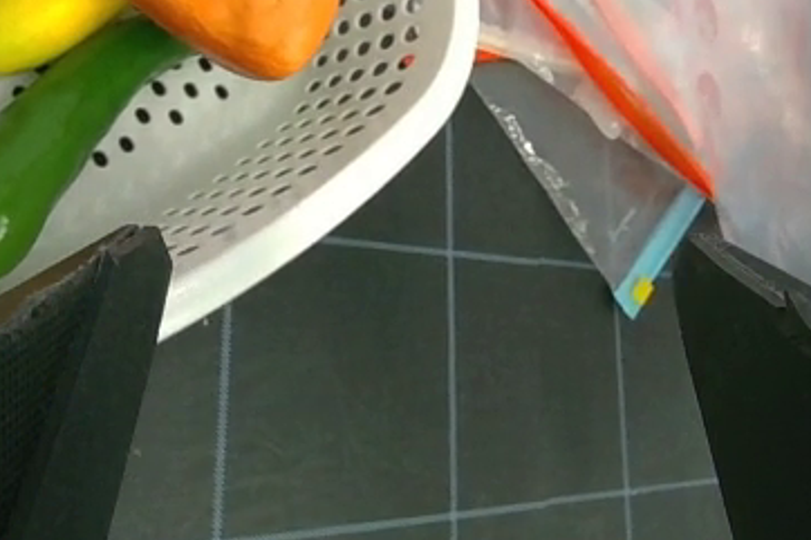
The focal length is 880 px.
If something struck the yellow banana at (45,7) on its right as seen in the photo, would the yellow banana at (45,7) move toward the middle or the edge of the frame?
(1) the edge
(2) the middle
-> (1)
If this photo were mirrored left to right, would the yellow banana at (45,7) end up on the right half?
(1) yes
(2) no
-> (1)
